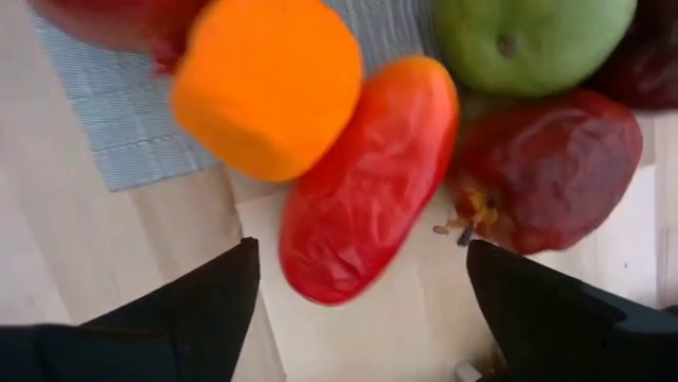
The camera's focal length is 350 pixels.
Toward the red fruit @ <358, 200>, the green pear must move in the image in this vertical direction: down.
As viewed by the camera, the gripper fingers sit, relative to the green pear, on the left.
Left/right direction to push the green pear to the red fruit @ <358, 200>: left.
